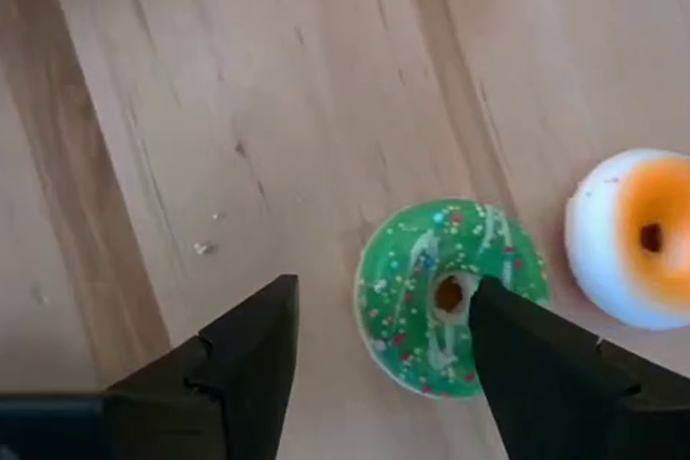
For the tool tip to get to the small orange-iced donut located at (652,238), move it 6.4cm to the right, 1.2cm up and 1.0cm forward.
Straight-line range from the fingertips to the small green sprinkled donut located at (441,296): 1.2cm.
